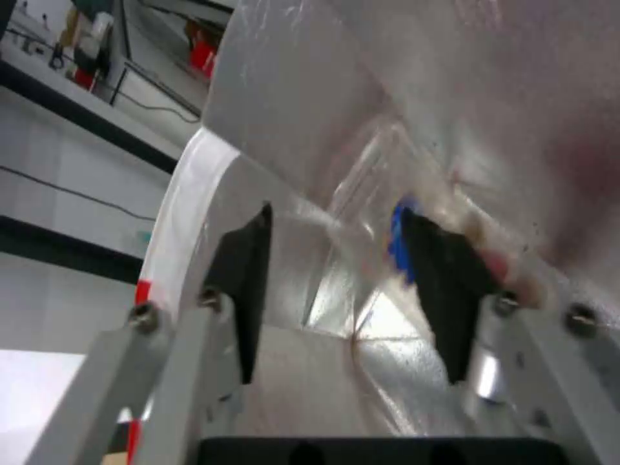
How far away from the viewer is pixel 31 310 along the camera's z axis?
2.265 feet

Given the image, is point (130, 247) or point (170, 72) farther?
point (170, 72)

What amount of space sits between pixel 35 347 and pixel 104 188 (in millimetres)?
536

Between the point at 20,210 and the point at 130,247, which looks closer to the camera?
the point at 20,210

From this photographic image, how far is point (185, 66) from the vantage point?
2165 millimetres

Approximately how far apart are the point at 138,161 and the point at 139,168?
0.026 metres

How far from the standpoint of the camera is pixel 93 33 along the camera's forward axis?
5.720 ft

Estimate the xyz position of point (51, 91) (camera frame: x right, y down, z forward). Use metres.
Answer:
(-0.849, -0.348, 1.025)

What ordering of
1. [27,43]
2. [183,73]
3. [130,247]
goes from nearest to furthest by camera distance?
[130,247] → [27,43] → [183,73]

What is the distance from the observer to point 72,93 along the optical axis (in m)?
1.163

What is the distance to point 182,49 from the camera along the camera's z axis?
2316 millimetres

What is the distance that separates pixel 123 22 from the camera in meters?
1.718

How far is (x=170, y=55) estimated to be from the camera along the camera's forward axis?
2.069 meters

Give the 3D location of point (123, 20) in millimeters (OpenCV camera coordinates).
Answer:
(-1042, -888, 1740)

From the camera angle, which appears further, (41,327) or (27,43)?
(27,43)

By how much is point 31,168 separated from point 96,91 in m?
0.784

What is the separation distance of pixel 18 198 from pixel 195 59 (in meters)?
1.754

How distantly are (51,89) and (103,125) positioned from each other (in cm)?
15.7

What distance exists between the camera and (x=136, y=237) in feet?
3.302

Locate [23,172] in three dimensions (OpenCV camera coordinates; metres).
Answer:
(-0.809, -0.126, 0.880)

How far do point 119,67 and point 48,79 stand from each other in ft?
1.507

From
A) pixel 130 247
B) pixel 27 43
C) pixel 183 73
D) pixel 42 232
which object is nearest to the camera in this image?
pixel 42 232

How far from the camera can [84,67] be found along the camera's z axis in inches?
60.89
